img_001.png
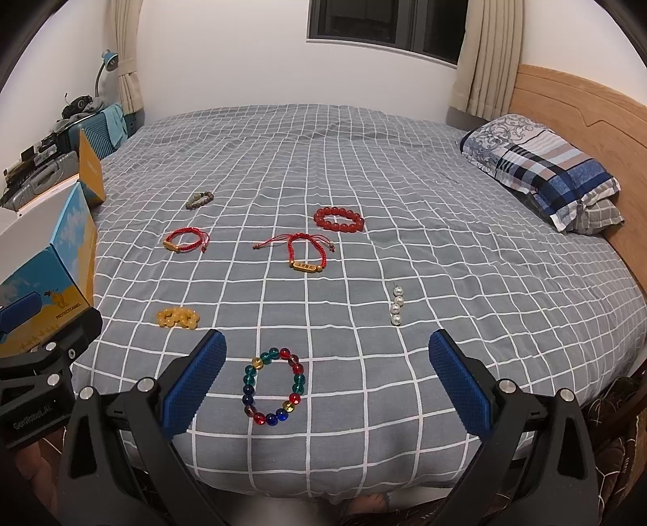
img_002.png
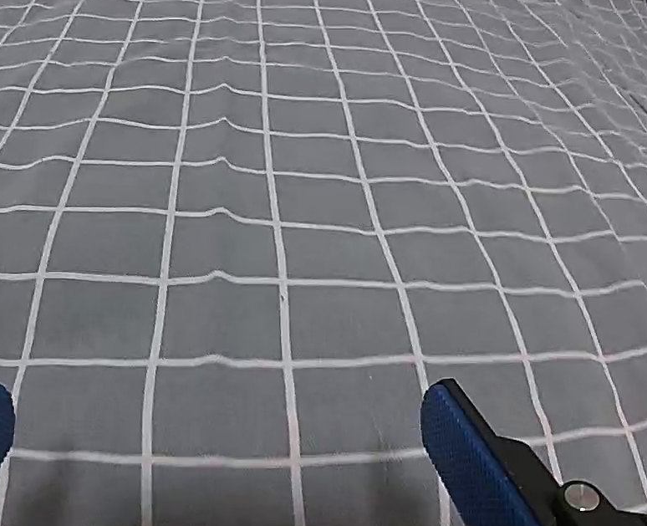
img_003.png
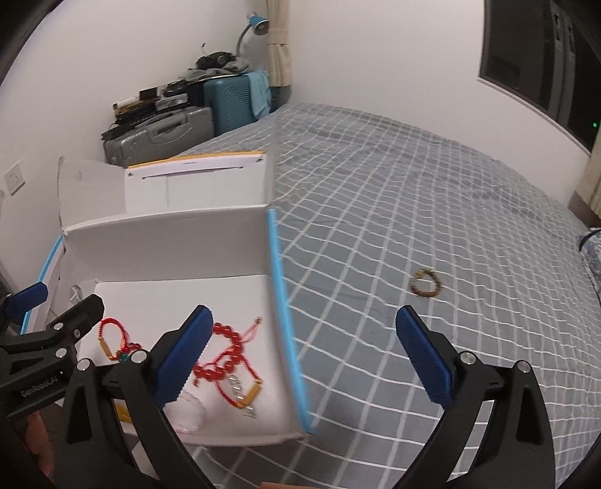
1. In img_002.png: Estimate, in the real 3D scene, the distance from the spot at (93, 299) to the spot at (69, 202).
It comes to 5.7 centimetres.
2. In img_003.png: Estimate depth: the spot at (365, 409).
I'd estimate 21.0 centimetres.
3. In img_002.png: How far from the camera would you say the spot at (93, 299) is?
18.5 centimetres from the camera.
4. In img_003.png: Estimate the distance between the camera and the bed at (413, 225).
48.0 centimetres from the camera.
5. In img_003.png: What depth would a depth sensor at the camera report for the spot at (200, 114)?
76.1 centimetres.
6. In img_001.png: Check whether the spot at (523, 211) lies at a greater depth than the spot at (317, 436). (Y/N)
Y
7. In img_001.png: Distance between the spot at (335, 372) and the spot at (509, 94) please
It's about 151.2 centimetres.
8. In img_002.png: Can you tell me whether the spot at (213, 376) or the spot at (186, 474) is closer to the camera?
It looks like the spot at (186, 474) is nearer.
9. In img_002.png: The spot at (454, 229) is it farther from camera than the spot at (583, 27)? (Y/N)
N
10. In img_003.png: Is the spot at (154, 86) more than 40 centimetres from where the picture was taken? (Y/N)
Y
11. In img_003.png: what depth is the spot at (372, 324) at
Estimated at 29.3 centimetres.
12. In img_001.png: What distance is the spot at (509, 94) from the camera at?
I'd say 83.3 centimetres.
